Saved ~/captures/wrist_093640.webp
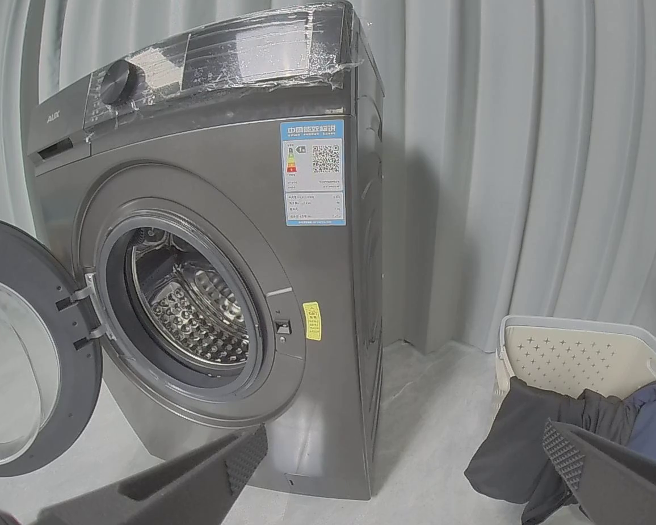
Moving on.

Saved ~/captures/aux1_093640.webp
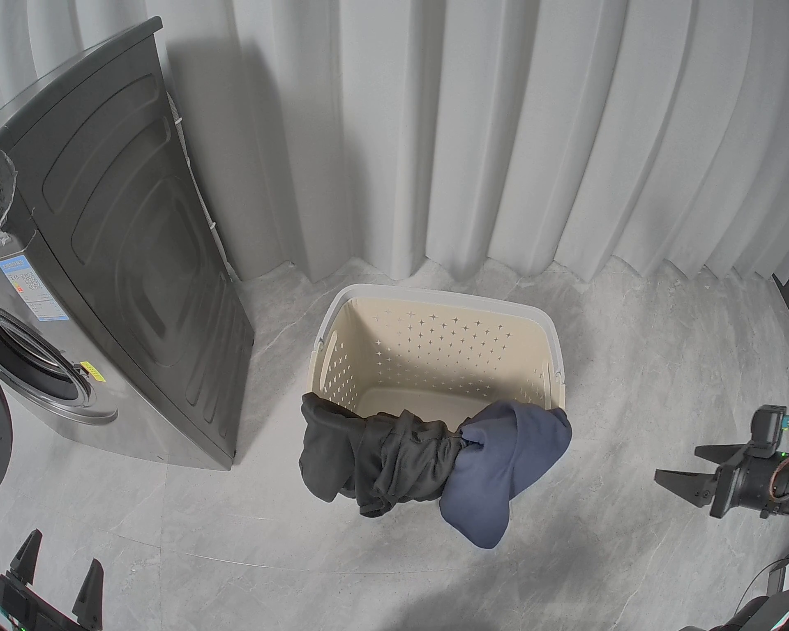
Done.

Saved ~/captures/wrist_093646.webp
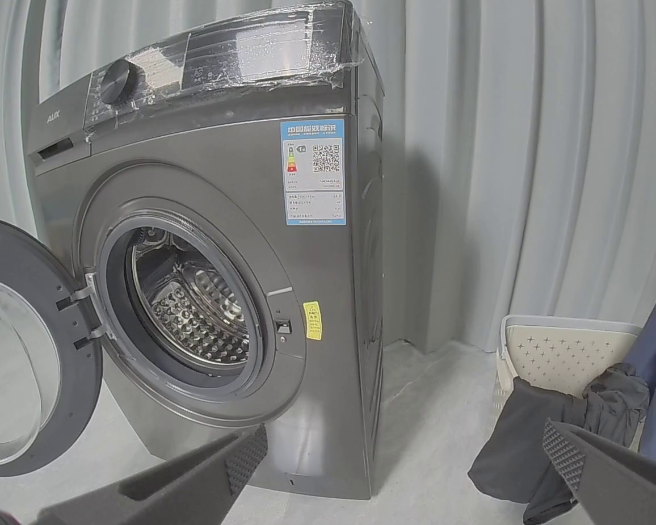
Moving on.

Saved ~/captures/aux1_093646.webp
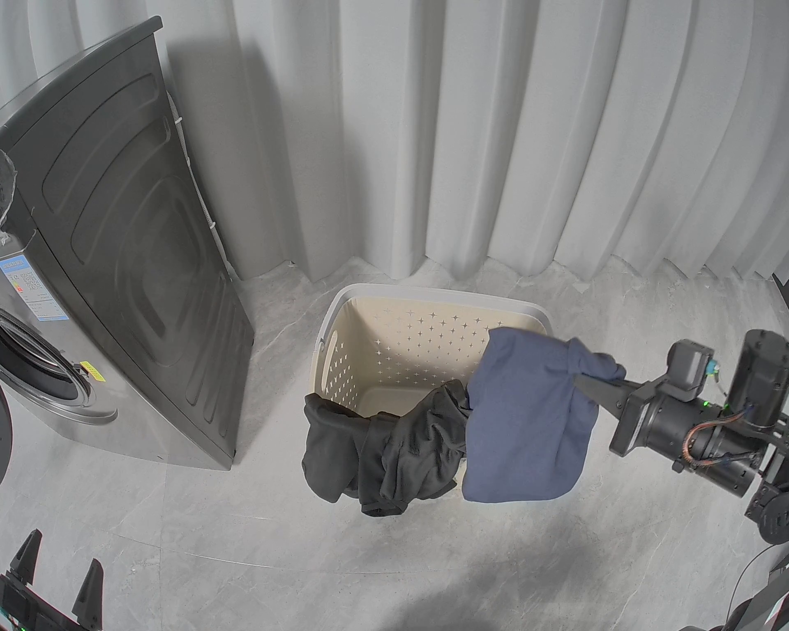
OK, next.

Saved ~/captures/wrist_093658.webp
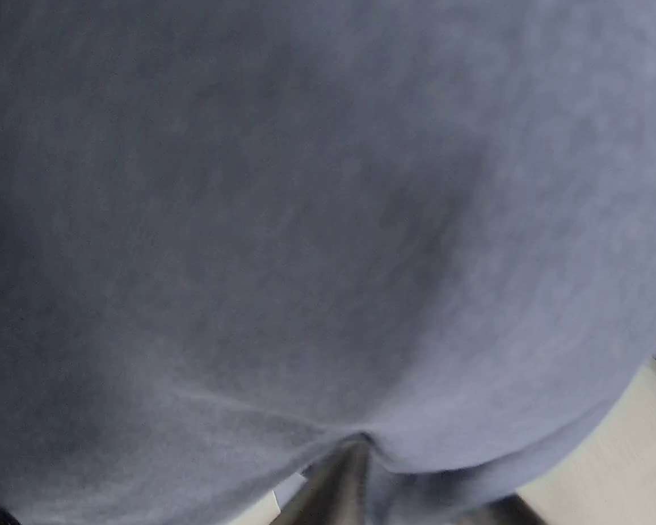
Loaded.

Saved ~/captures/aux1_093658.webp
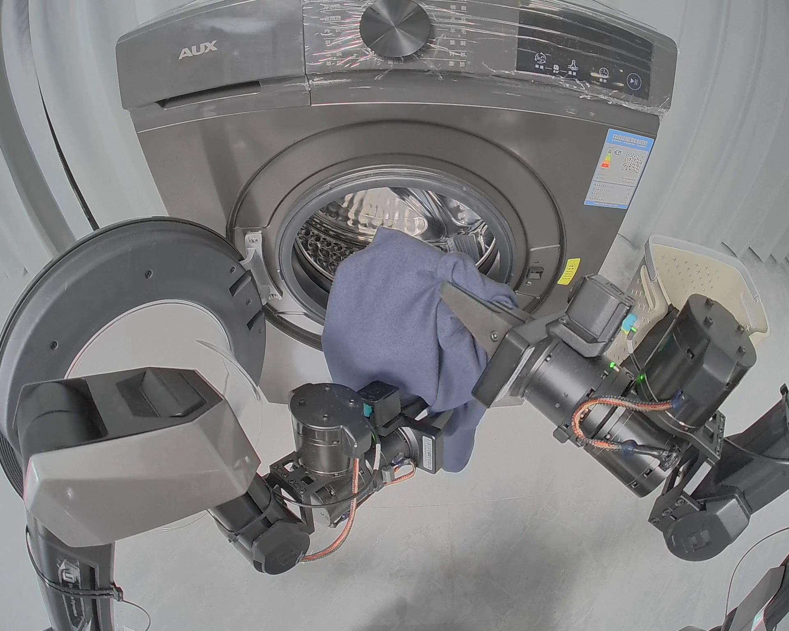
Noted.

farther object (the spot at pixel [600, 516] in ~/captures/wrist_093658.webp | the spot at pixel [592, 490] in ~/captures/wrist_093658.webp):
the spot at pixel [592, 490] in ~/captures/wrist_093658.webp
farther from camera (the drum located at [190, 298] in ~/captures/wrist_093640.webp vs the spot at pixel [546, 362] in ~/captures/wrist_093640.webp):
the drum located at [190, 298] in ~/captures/wrist_093640.webp
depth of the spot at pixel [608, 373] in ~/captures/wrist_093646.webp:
0.349 m
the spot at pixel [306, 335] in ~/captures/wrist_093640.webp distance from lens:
0.382 m
